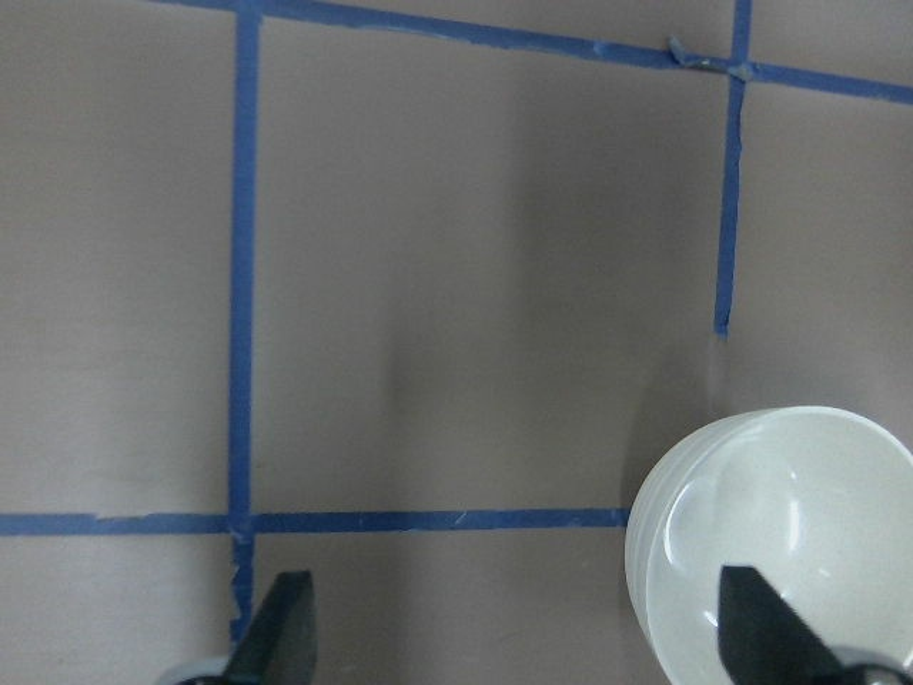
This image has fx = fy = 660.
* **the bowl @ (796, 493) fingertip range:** 26 cm
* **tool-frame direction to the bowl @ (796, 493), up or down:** down
